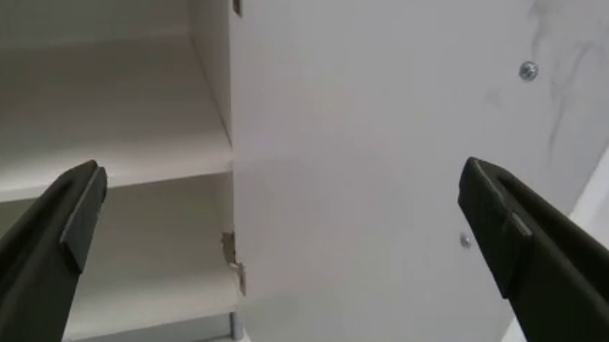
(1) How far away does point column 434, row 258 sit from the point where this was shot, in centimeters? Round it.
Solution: 28
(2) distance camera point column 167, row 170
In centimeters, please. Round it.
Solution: 58
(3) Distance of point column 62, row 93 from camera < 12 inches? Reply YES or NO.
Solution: NO
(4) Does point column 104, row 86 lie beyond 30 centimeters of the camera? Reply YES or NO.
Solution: YES
